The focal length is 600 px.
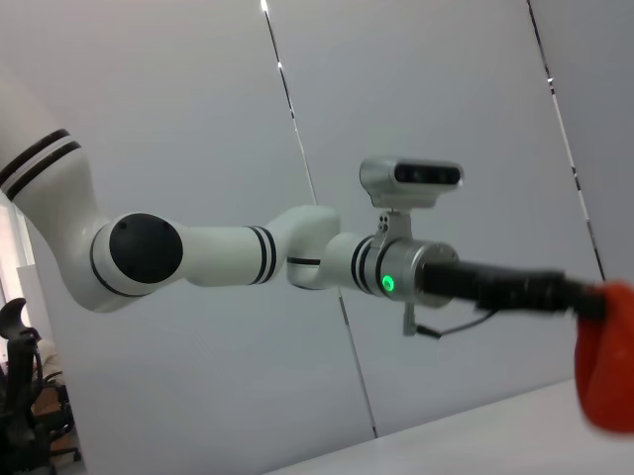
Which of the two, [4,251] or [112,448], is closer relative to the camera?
[112,448]

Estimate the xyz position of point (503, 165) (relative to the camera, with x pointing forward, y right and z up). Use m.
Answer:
(0.944, 0.282, 0.115)

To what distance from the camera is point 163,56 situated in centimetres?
90.1

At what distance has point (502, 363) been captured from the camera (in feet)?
3.111

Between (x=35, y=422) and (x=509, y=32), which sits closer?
(x=509, y=32)

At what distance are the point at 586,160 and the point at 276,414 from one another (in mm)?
604

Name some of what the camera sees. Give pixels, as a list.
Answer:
- orange (605, 357)

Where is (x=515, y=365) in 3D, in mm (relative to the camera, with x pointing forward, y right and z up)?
(950, 302, -200)

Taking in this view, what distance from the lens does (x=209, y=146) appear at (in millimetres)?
905

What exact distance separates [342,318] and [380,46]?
0.426m

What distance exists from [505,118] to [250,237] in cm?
54.8

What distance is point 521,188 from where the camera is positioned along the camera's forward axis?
0.947 meters

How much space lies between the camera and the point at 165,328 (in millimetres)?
893

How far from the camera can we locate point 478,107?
0.941 meters

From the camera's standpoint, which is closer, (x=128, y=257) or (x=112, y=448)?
(x=128, y=257)

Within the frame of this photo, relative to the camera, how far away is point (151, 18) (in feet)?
2.954

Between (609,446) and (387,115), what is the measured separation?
1.779 feet

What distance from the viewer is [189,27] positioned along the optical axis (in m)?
0.907
